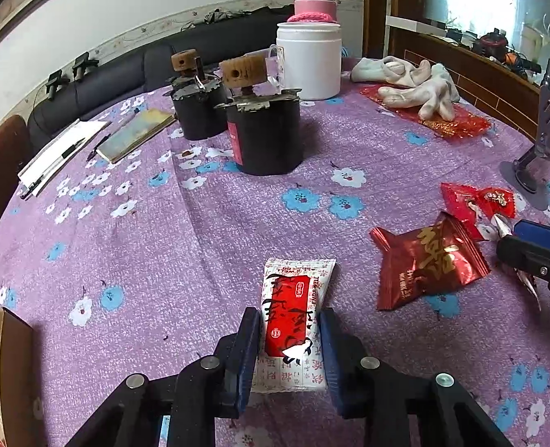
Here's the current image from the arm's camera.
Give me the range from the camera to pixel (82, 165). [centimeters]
Around 27.7 cm.
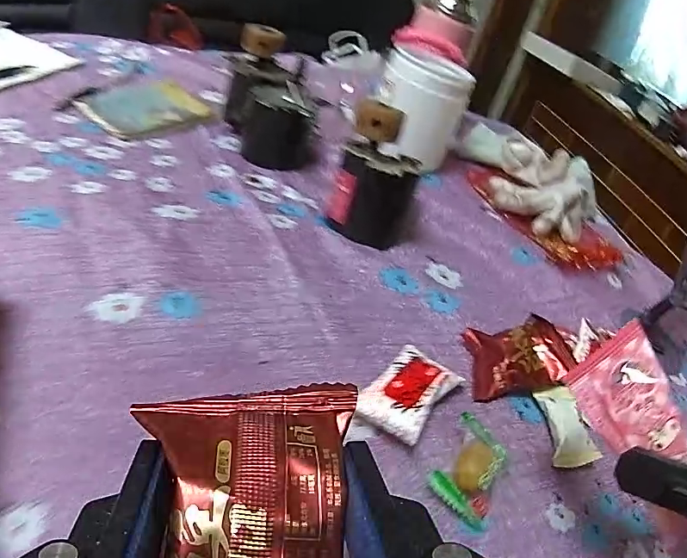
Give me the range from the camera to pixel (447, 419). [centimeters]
Around 27.1 cm.
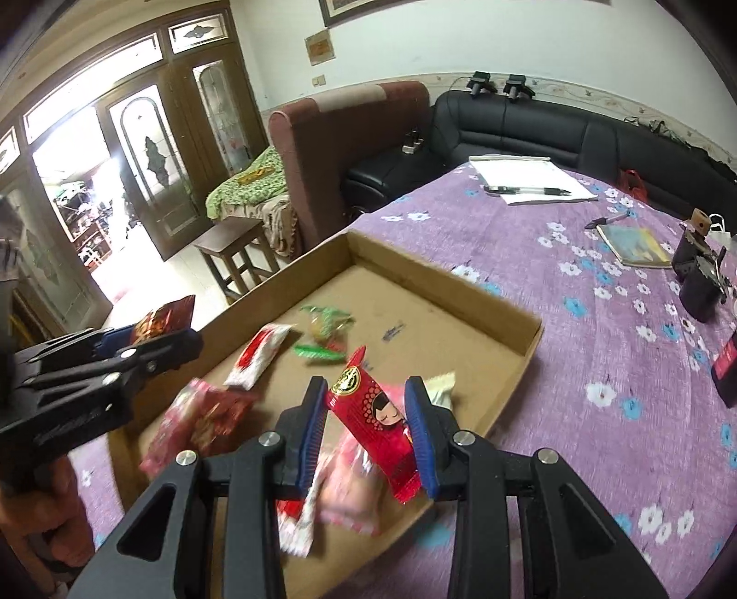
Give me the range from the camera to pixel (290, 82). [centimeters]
Around 195.4 cm.
